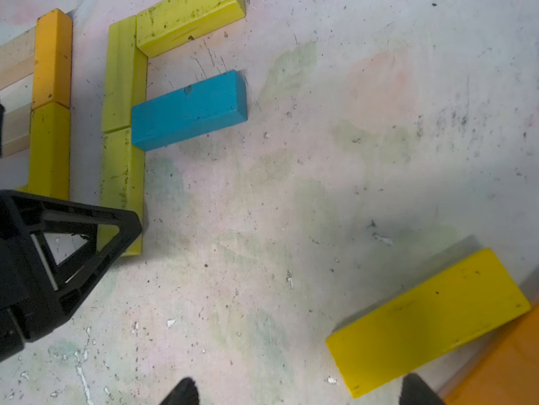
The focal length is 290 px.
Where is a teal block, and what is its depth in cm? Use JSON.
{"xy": [204, 107], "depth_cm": 20.1}
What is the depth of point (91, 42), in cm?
27.6
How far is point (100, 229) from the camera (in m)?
0.199
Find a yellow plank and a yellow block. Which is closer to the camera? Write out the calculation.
Yellow plank: at (126, 63), depth ≈ 23.2 cm
Yellow block: at (459, 305), depth ≈ 13.6 cm
Depths: 13.6 < 23.2
Answer: yellow block
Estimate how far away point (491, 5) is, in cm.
16.4
